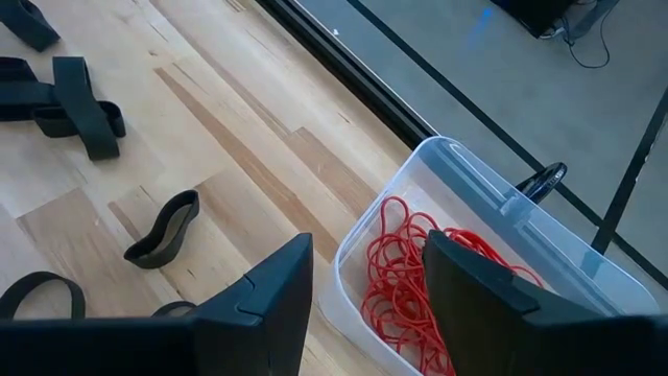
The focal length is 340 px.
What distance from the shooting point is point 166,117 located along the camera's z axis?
0.27 meters

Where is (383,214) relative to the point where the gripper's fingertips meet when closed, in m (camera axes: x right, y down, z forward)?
(0.025, 0.003, 0.168)

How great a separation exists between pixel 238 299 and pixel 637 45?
12.033 feet

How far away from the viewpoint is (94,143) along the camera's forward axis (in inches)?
8.97

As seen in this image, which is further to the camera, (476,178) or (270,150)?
(270,150)

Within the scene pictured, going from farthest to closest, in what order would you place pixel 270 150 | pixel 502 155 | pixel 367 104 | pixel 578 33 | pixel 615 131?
pixel 578 33
pixel 615 131
pixel 502 155
pixel 367 104
pixel 270 150

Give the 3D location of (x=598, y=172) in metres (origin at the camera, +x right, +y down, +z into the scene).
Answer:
(1.377, -0.081, 1.791)

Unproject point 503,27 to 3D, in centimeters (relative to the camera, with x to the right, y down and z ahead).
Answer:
(106.8, -104.9, 220.1)

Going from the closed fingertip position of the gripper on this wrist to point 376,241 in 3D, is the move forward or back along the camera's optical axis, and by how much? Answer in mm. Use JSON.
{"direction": "forward", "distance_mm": 158}

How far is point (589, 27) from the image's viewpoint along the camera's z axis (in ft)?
7.87

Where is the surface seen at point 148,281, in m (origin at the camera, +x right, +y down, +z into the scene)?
(-0.122, 0.060, 0.215)

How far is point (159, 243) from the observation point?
21.4cm

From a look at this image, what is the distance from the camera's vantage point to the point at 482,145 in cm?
162.9

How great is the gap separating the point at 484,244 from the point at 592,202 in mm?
1806

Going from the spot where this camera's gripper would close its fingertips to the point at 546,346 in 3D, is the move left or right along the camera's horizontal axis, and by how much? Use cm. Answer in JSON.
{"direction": "right", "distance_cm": 2.1}

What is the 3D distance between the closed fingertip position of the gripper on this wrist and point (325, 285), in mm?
145

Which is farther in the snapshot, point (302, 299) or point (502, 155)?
point (502, 155)

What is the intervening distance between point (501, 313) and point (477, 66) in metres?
2.13

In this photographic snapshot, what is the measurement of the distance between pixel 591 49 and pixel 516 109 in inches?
45.50

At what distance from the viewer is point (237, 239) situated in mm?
243

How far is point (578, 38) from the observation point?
95.51 inches

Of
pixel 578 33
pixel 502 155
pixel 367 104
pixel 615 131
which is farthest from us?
pixel 578 33

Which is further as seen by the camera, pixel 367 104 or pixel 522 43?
pixel 522 43

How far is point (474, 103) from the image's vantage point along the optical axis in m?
1.75

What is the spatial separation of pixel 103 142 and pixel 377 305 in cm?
22.1

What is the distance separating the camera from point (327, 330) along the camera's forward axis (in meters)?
0.23
